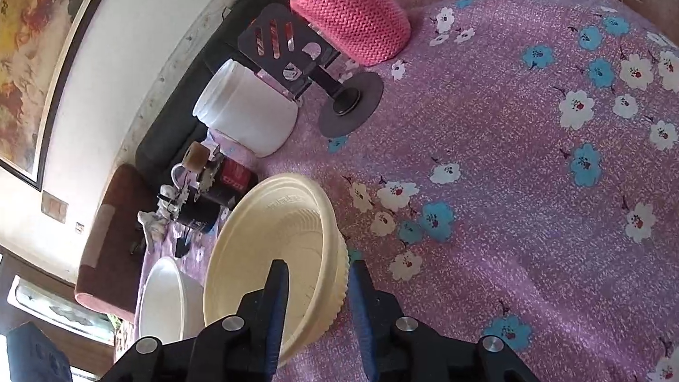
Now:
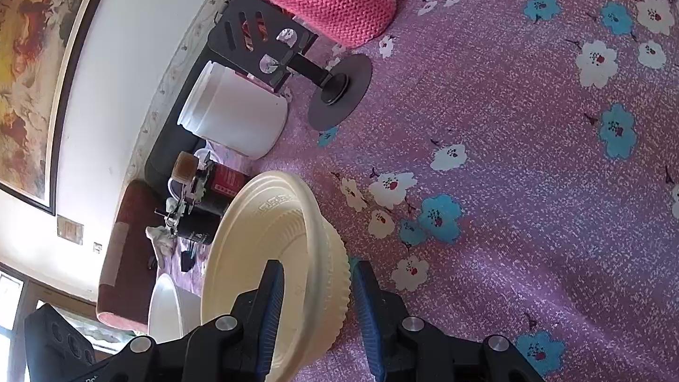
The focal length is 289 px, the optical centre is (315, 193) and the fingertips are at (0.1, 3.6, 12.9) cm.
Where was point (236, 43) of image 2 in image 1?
[264, 50]
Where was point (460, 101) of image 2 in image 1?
[459, 127]
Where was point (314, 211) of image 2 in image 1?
[331, 214]
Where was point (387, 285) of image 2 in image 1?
[385, 275]
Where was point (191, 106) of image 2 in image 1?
[210, 101]
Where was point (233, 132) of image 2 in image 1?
[246, 129]
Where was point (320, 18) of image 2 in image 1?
[343, 36]
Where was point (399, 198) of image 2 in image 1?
[403, 203]
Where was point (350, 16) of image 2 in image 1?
[370, 38]
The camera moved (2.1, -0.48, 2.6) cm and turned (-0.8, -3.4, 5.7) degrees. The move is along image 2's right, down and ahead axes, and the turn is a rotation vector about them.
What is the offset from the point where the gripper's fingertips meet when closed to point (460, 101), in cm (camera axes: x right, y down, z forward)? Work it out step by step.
In image 1: (459, 127)
Lens distortion: large, but it has little effect on this depth
Without the rotation = (459, 127) rotated by (0.8, 3.4, -5.7) degrees = (474, 105)
Parallax in x = 474 - 460 = 14 px
Pixels from centre = 474 - 315 = 159 px
Depth = (focal length * move right - pixels from centre * move ahead) / parallax = (289 * 2.1 - 159 * 2.6) / 14 = (606.9 - 413.4) / 14 = 193.5 / 14 = 13.8 cm
Right of the camera: about 7.9 cm
Down from the camera: about -5.1 cm
From the fingertips = (right, down, depth) - fingertips = (7.9, -5.1, 13.8) - (0.1, 3.6, 12.9) = (7.8, -8.7, 0.9) cm
Would the fingertips close on that exact spot? no
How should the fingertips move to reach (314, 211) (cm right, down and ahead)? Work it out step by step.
In image 1: (331, 214)
Lens distortion: small
Without the rotation = (331, 214) rotated by (0.8, 3.4, -5.7) degrees = (350, 207)
Parallax in x = 350 - 314 = 36 px
Pixels from centre = 350 - 315 = 35 px
Depth = (focal length * move right - pixels from centre * move ahead) / parallax = (289 * 2.1 - 35 * 2.6) / 36 = (606.9 - 91) / 36 = 515.9 / 36 = 14.3 cm
Right of the camera = (x - centre x) * depth / focal length = (314 - 315) * 14.3 / 289 = 0.0 cm
Down from the camera = (y - centre y) * depth / focal length = (211 - 193) * 14.3 / 289 = 0.9 cm
From the fingertips = (right, down, depth) - fingertips = (0.0, 0.9, 14.3) - (0.1, 3.6, 12.9) = (-0.1, -2.7, 1.4) cm
Would the fingertips close on that exact spot? no
